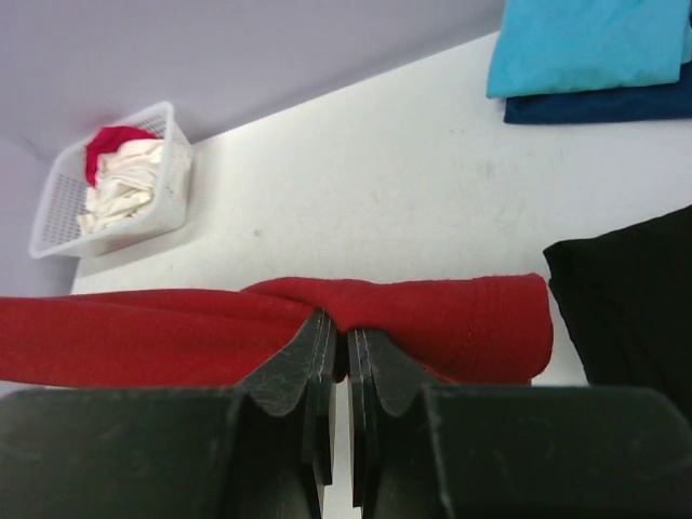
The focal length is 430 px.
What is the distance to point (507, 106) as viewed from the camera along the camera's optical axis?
0.582 metres

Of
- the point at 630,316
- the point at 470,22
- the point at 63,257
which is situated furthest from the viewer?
the point at 63,257

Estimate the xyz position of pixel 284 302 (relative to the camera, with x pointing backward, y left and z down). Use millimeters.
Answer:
(-159, 22, 17)

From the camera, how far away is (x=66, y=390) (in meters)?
0.033

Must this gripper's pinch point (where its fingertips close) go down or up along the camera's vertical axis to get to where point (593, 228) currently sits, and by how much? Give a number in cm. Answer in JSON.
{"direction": "up", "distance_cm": 5.3}

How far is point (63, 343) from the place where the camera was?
0.559 ft

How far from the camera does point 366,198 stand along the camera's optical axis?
25.77 inches

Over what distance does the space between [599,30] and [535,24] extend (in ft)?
0.274

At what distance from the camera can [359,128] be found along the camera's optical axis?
71.5cm

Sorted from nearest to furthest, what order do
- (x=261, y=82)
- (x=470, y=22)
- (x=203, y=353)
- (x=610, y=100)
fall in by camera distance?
(x=203, y=353) < (x=610, y=100) < (x=470, y=22) < (x=261, y=82)

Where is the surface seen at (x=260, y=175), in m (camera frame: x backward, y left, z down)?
(-0.778, 0.153, -0.150)

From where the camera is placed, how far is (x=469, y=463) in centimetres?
2.9

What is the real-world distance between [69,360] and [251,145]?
2.317 feet

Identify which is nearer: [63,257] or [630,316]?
[630,316]

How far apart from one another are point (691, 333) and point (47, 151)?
1.147m

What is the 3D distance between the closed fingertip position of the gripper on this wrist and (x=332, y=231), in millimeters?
513

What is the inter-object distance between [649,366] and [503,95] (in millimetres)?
378

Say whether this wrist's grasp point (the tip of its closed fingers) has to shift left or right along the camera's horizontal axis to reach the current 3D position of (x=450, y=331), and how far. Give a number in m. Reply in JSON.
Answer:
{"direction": "right", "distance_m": 0.034}

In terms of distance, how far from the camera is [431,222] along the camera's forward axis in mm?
590

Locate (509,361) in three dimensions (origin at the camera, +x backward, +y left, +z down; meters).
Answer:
(-0.124, -0.049, 0.030)

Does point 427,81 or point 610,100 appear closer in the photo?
point 610,100

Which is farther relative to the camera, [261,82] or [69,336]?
[261,82]

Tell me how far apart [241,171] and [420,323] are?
0.736m

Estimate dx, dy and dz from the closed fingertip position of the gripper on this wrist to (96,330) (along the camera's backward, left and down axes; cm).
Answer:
(-2.0, 9.6, 1.0)

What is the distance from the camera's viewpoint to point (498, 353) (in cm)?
12.4

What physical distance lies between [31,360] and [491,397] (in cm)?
20.2

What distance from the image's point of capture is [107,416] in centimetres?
3.1
